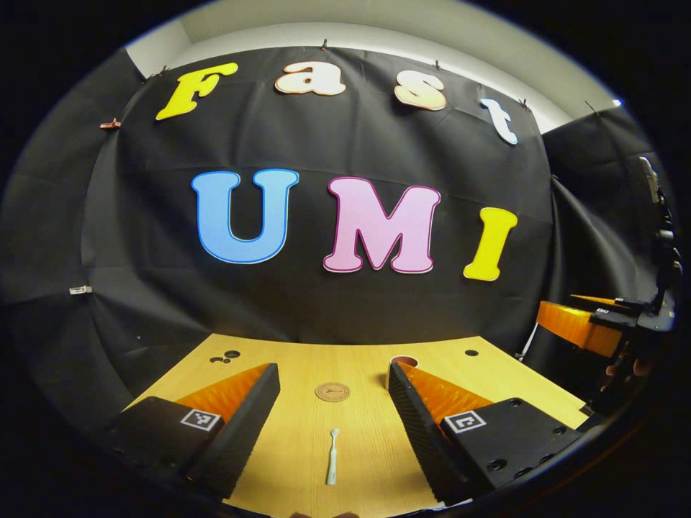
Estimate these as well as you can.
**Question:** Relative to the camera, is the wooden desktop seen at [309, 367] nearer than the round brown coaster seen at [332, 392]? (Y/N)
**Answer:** N

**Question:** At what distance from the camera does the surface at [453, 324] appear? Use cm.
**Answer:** The camera is 78.7 cm from the surface at [453, 324].

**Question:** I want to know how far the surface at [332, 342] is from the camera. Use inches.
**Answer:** I'd estimate 30.3 in.

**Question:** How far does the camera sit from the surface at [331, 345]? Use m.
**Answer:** That's 0.774 m.

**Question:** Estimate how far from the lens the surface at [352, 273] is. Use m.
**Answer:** Roughly 0.706 m.

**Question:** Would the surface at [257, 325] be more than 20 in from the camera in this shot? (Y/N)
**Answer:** Y

